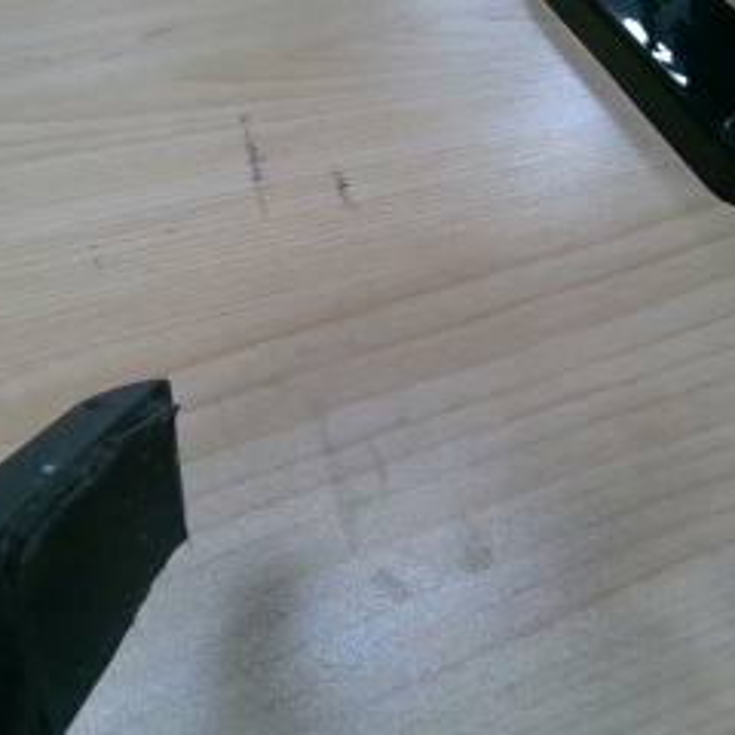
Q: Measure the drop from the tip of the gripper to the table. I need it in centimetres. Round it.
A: 2 cm.
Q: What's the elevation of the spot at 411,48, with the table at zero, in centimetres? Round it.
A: 0 cm.
